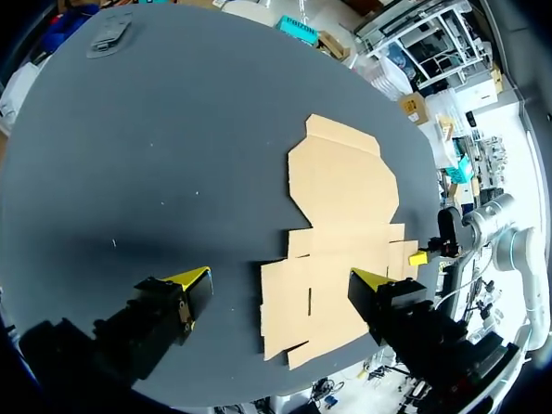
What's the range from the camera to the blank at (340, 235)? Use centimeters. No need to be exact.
Roughly 29 centimeters from the viewpoint.

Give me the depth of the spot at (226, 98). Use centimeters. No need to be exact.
Approximately 23 centimeters.

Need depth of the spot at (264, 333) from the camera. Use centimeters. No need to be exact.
20 centimeters, roughly.

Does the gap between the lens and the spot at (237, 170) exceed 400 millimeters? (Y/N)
N.

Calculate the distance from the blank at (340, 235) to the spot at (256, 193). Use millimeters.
~146 millimeters

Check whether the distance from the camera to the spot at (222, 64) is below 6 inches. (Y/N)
N.

